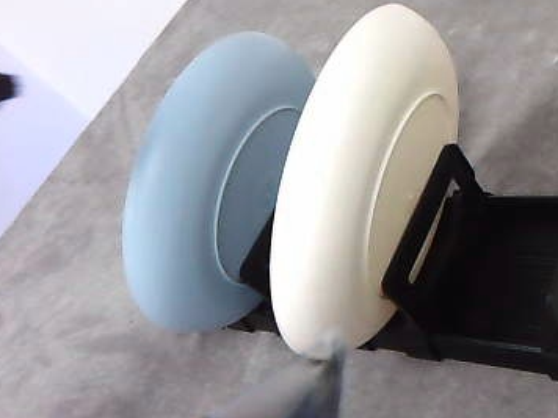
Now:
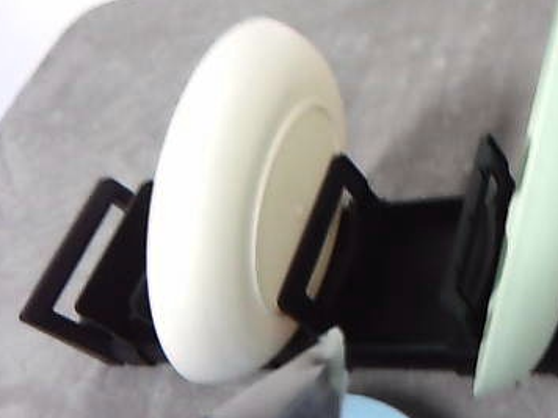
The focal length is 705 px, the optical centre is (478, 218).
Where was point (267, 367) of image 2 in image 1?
[363, 347]
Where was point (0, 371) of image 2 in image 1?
[109, 319]
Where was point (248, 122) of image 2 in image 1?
[375, 108]
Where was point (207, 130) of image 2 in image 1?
[338, 113]
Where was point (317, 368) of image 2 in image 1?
on the gripper
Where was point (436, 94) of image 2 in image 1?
[547, 90]
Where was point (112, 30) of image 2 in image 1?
[233, 2]
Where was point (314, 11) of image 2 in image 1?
out of view
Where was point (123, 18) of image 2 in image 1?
out of view
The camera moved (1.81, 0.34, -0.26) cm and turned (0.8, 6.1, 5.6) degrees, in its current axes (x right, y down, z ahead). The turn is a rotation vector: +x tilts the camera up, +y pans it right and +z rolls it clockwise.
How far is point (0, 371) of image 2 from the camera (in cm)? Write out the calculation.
In image 1: (109, 319)
Lens distortion: small
Corrected for the turn = (109, 319) rotated by (-0.8, -6.1, -5.6) degrees = (20, 378)
Disparity in x = 20 - 0 = 20 px
Pixels from centre = 20 - 478 = -458 px
Depth = (focal length · move right - pixels from centre · move ahead) / disparity = (705 · 1.81 - (-458) · (-0.26)) / 20 = (1276.05 - 119.08) / 20 = 1156.97 / 20 = 57.8 cm
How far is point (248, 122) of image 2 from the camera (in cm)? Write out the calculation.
In image 1: (375, 108)
Lens distortion: small
Corrected for the turn = (375, 108) rotated by (-0.8, -6.1, -5.6) degrees = (287, 130)
Disparity in x = 287 - 248 = 39 px
Pixels from centre = 287 - 478 = -191 px
Depth = (focal length · move right - pixels from centre · move ahead) / disparity = (705 · 1.81 - (-191) · (-0.26)) / 39 = (1276.05 - 49.66) / 39 = 1226.39 / 39 = 31.4 cm
